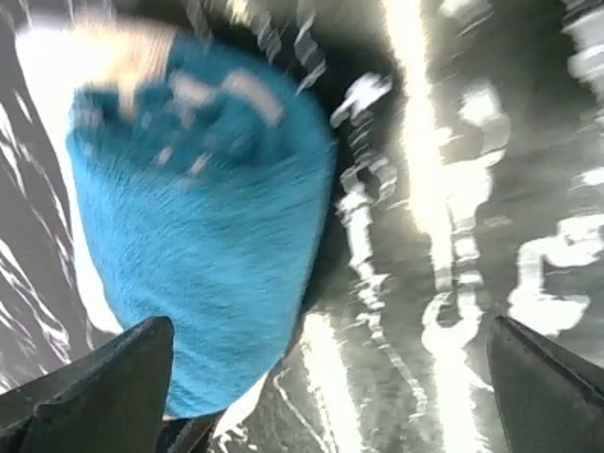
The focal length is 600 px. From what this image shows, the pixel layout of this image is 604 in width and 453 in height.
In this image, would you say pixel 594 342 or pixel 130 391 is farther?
pixel 594 342

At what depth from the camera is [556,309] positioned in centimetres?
21.8

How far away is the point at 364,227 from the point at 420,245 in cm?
2.4

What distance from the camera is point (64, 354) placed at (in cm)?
42.6

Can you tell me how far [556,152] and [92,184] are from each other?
149 millimetres

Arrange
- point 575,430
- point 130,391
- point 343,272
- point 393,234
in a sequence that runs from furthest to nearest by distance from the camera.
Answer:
point 343,272, point 393,234, point 130,391, point 575,430

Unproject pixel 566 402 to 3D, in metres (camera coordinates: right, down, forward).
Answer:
(0.044, 0.029, 0.095)

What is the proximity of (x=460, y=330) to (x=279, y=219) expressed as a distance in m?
0.099

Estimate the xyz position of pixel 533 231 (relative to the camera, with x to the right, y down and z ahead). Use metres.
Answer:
(0.082, 0.002, 0.207)

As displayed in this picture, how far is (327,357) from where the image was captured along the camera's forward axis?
29.5 cm

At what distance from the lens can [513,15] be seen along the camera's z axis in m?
0.175

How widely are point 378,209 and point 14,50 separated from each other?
0.187 m

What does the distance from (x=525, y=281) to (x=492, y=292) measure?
15 mm

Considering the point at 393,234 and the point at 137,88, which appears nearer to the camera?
the point at 137,88

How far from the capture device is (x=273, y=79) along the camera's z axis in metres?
0.214

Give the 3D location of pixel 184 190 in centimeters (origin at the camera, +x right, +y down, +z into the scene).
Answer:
(-3.5, -1.1, 18.5)

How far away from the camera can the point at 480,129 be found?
0.648 ft

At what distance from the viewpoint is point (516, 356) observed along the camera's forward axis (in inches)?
4.85

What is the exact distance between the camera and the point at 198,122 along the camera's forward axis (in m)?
0.197

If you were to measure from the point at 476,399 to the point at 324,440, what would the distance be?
0.107m

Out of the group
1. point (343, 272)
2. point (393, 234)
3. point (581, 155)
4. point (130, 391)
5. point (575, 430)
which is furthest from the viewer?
point (343, 272)

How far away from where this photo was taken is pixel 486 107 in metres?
0.193
